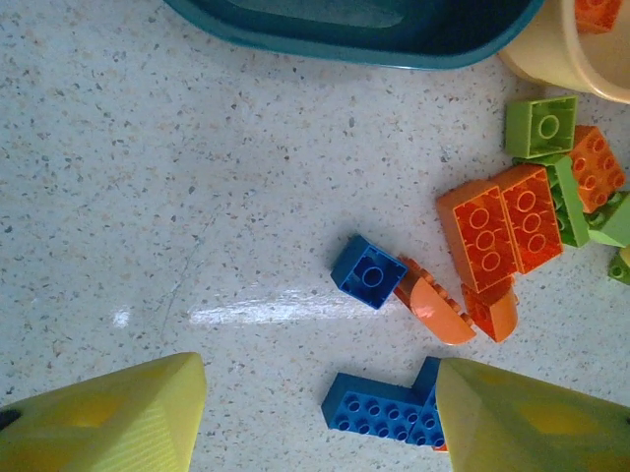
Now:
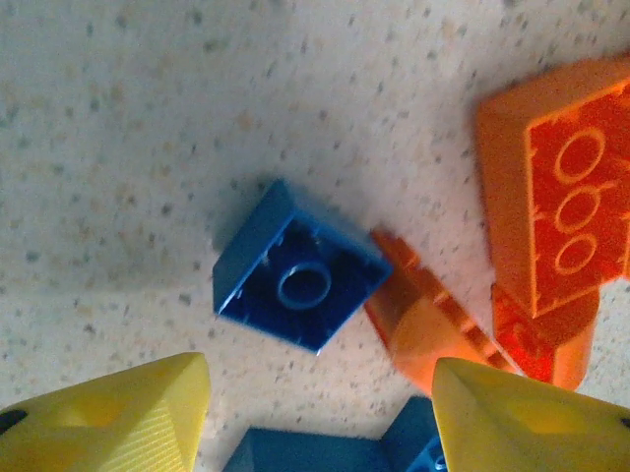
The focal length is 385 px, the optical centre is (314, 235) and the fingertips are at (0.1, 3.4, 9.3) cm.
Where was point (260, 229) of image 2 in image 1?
[354, 253]
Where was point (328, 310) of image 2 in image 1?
[382, 287]
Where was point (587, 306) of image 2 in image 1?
[502, 286]
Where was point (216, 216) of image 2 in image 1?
[330, 252]
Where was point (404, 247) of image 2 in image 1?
[412, 261]
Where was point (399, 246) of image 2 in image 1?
[409, 261]
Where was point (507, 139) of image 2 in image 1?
[448, 213]
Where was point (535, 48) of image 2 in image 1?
[458, 176]
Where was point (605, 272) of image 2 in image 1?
[509, 269]
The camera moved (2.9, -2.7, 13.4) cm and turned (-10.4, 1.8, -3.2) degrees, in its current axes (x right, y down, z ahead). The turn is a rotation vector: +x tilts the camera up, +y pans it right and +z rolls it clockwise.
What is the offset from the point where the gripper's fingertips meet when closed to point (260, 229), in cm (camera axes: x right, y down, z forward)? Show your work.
In image 1: (354, 253)
Lens distortion: small
Corrected for the turn = (354, 253) rotated by (10.4, -1.8, 3.2) degrees = (343, 185)
Shift in x = 343 - 260 = 83 px
Pixels from centre = 343 - 314 = 29 px
Depth = (focal length * move right - pixels from centre * move ahead) / shift = (385 * 2.9 - 29 * 13.4) / 83 = (1116.5 - 388.6) / 83 = 727.9 / 83 = 8.8 cm
Right of the camera = (x - centre x) * depth / focal length = (260 - 314) * 8.8 / 385 = -1.2 cm
Down from the camera = (y - centre y) * depth / focal length = (229 - 235) * 8.8 / 385 = -0.1 cm
Offset = (right, down, depth) - fingertips = (-1.2, -0.1, 8.8) - (0.1, 3.4, 9.3) = (-1.3, -3.5, -0.5) cm
If I closed now, would that point be between the fingertips? no
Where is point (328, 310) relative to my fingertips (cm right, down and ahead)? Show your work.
In image 1: (382, 287)
Lens distortion: small
Corrected for the turn = (382, 287) rotated by (10.4, -1.8, 3.2) degrees = (368, 220)
Shift in y = 220 - 310 = -90 px
Pixels from centre = 220 - 235 = -15 px
Depth = (focal length * move down - pixels from centre * move ahead) / shift = (385 * (-2.7) - (-15) * 13.4) / (-90) = (-1039.5 - (-201)) / (-90) = -838.5 / (-90) = 9.3 cm
Right of the camera = (x - centre x) * depth / focal length = (328 - 314) * 9.3 / 385 = 0.3 cm
Down from the camera = (y - centre y) * depth / focal length = (310 - 235) * 9.3 / 385 = 1.8 cm
Offset = (right, down, depth) - fingertips = (0.3, 1.8, 9.3) - (0.1, 3.4, 9.3) = (0.2, -1.6, 0.0) cm
If I closed now, would that point be between the fingertips? maybe
